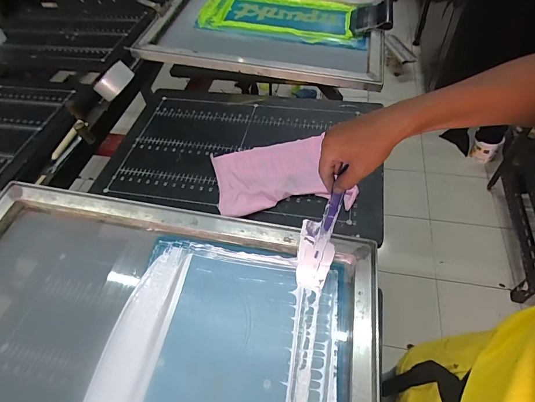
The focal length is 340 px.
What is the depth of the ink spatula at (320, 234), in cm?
49.5
